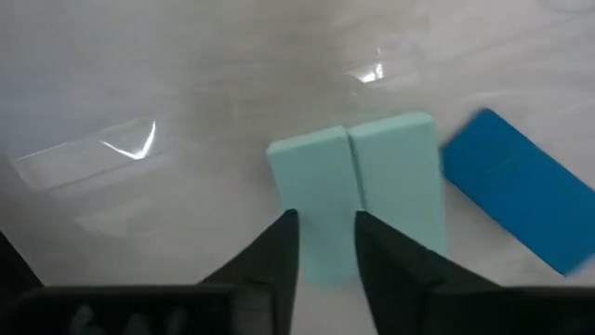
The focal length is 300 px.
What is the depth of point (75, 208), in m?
0.130
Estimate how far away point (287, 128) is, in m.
0.132
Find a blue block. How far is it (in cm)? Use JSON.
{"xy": [511, 201], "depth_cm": 13.0}
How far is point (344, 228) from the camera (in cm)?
12.0
